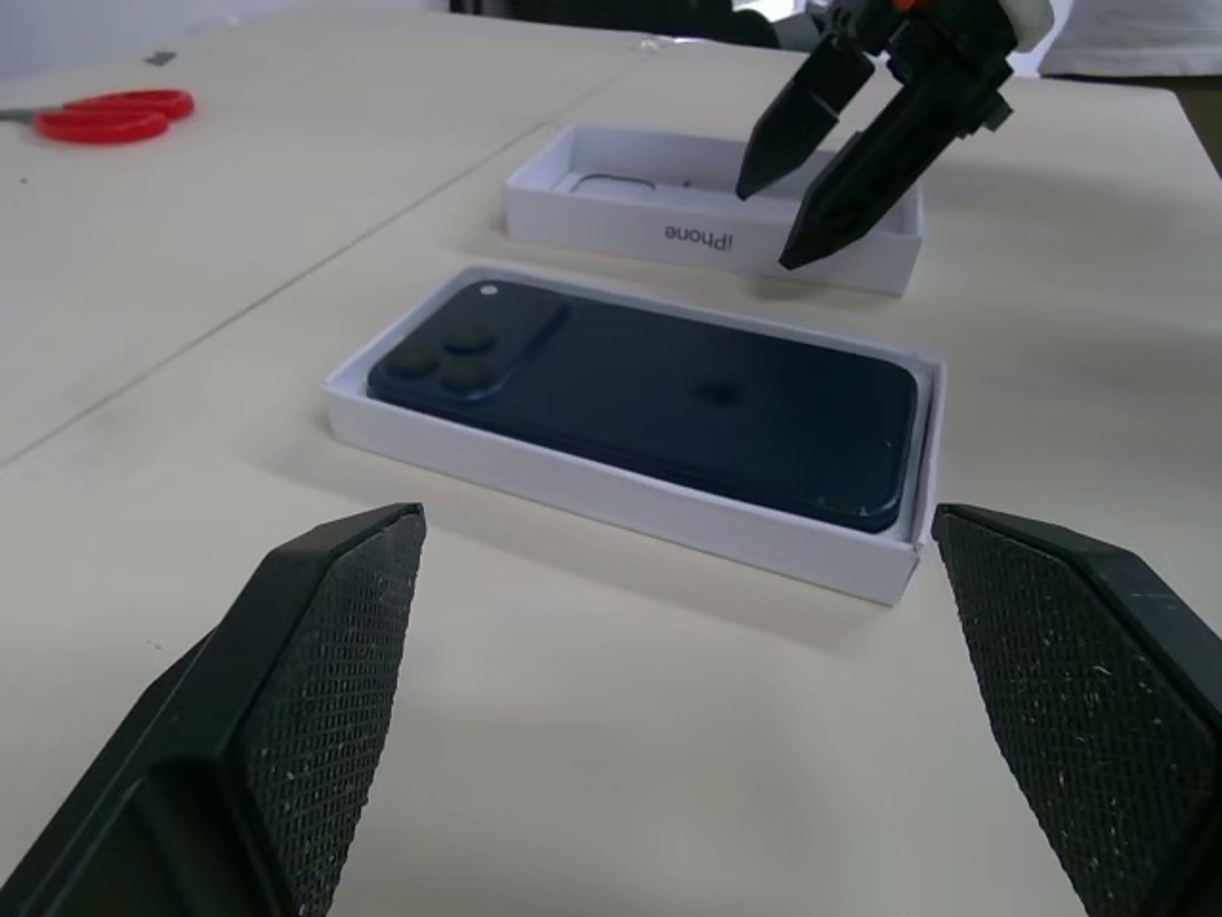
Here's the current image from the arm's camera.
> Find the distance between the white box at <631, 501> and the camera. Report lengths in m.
0.204 m
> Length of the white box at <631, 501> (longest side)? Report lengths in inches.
7.0 in
